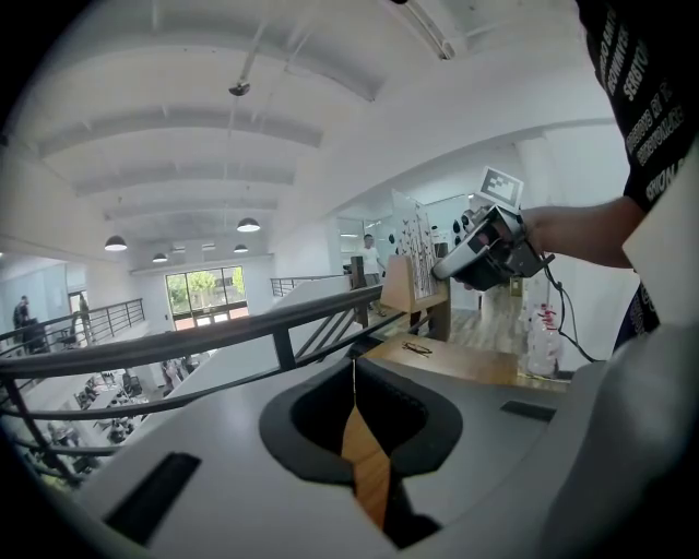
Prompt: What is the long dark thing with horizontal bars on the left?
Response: It is a metal railing.

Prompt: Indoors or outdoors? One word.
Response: Indoors

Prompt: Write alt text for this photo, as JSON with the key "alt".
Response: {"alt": "Fisheye view from a gripper on an upper level of a bright white building, with a dark railing, a wooden surface and a person's arm holding a device."}

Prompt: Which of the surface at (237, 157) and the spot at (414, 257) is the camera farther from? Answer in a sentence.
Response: I'd go with the surface at (237, 157).

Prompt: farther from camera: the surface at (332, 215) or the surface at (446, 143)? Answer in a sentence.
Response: The surface at (332, 215) sits farther back.

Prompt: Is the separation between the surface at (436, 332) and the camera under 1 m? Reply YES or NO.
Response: NO.

